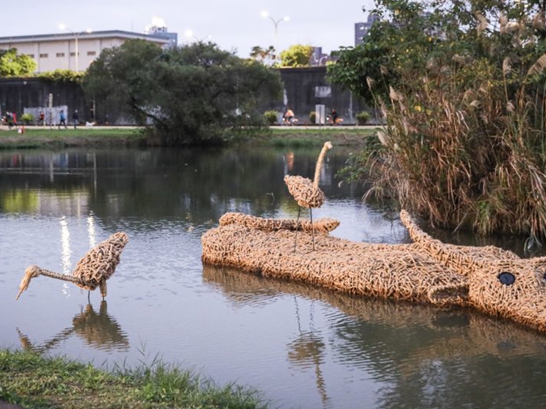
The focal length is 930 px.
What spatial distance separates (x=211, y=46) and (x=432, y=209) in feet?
109

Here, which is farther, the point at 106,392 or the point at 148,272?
the point at 148,272

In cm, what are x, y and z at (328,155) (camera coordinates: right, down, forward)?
(229, -203, 3813)

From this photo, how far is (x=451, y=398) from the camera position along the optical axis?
7.01 meters

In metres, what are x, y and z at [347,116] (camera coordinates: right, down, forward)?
(4.84, -5.75, 60.70)

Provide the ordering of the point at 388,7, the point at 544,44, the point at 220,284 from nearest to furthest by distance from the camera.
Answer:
the point at 220,284 → the point at 544,44 → the point at 388,7

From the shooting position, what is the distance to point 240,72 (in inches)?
1784

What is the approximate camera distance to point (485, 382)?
744cm

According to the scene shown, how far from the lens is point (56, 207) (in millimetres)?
18956

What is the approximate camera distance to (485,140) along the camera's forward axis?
14.2m

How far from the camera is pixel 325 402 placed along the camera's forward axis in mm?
6893

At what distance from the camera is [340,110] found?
60789mm

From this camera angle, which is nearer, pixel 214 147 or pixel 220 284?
pixel 220 284

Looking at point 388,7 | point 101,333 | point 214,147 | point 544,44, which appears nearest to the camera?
point 101,333

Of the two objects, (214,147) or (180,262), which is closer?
(180,262)

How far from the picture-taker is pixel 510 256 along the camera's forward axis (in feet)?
31.2

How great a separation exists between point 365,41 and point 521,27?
186 inches

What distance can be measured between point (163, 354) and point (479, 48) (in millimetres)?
9107

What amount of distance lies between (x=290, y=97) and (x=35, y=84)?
1909 centimetres

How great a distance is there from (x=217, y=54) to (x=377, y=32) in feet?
94.3

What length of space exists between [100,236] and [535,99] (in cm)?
700

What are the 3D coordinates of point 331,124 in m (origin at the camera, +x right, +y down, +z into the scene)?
(3.72, -5.08, 58.60)

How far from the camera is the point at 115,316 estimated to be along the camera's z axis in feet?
31.4
